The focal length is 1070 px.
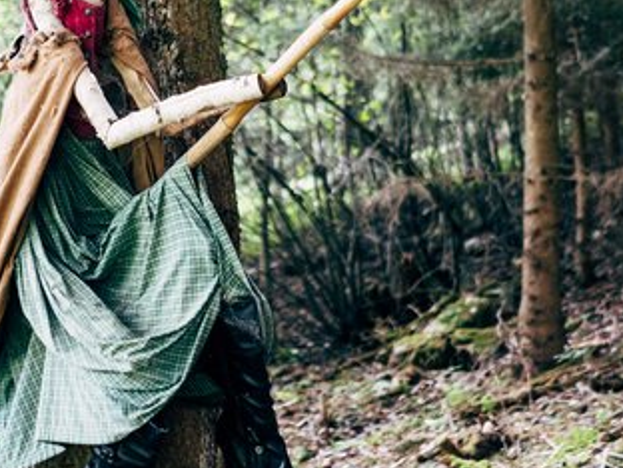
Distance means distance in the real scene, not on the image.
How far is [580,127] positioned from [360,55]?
217 cm

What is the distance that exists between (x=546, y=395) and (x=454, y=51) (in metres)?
3.36

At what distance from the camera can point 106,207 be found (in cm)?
257

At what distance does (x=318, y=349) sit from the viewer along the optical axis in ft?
29.7

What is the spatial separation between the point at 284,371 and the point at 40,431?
643 centimetres

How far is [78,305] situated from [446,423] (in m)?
4.42

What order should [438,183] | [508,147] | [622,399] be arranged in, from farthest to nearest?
1. [508,147]
2. [438,183]
3. [622,399]

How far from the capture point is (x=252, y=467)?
2.61 meters

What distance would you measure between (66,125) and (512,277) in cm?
704

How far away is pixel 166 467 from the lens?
2.55 metres

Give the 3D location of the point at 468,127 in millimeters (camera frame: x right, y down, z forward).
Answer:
(1594, -1117, 11323)

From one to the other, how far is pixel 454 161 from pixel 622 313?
11.6ft

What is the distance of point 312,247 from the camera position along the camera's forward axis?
10451mm

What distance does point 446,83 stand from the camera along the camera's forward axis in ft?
26.6

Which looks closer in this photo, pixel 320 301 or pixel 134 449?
pixel 134 449

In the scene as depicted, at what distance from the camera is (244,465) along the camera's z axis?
2623mm

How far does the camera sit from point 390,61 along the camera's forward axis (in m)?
7.66

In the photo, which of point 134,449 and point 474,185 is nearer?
point 134,449

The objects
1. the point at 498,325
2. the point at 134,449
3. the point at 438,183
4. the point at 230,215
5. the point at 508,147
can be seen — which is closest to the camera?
the point at 134,449

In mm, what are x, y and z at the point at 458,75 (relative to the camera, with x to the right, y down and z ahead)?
(1075, -1183, 8072)

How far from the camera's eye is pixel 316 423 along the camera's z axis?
7.28 m

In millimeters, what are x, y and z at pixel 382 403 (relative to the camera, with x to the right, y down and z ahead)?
(447, 1105, 7417)

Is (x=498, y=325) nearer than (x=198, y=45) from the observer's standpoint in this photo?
No
